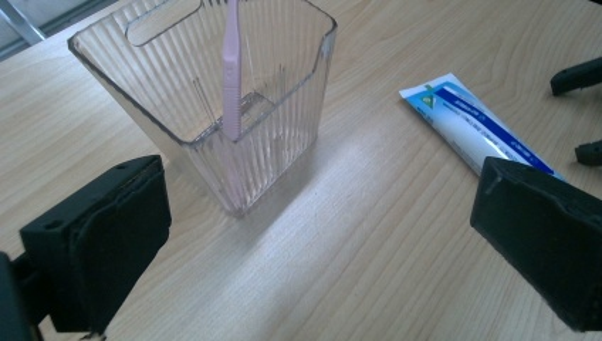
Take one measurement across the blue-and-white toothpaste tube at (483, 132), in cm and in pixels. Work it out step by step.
Physical span ≈ 4.0 cm
Opposite edges: (461, 156), (497, 118)
Apparent span = √((497 − 461)² + (156 − 118)²) = 52 px
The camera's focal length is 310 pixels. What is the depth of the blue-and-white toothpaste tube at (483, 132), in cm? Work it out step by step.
Distance = focal length × physical span / apparent span = 310 × 4.0 / 52 = 23.8 cm
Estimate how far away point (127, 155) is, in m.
0.255
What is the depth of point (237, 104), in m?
0.201
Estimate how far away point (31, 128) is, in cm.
26.8
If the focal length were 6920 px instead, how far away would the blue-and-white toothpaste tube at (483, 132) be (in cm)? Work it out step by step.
Distance = focal length × physical span / apparent span = 6920 × 4.0 / 52 = 532.3 cm
